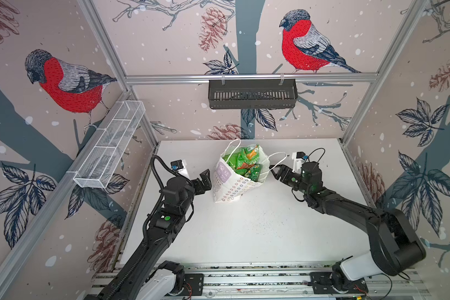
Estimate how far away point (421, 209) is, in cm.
73.0
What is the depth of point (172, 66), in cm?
91.7
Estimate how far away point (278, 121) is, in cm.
117.1
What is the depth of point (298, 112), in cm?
112.6
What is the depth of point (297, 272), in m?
0.78
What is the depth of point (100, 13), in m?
0.76
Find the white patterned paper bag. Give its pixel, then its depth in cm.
(238, 169), 87.5 cm
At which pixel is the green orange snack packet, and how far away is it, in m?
(250, 156), 0.883 m
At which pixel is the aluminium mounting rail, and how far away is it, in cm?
(102, 282), 77.1 cm
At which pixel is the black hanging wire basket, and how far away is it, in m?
(236, 94), 1.076 m
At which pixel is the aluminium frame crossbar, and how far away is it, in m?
(132, 78), 0.935 m
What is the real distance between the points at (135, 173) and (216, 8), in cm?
91.2
